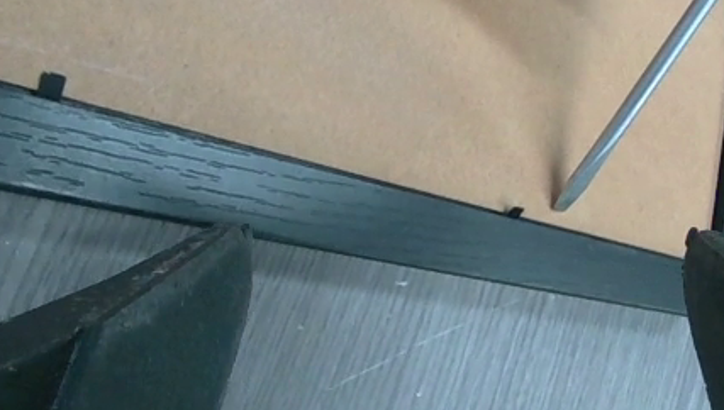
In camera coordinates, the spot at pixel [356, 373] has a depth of 20.7 centimeters.
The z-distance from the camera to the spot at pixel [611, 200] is 22.3 centimeters.
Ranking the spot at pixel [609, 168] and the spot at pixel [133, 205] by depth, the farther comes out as the spot at pixel [609, 168].
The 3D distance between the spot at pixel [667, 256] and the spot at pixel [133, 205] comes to 16.6 centimeters.
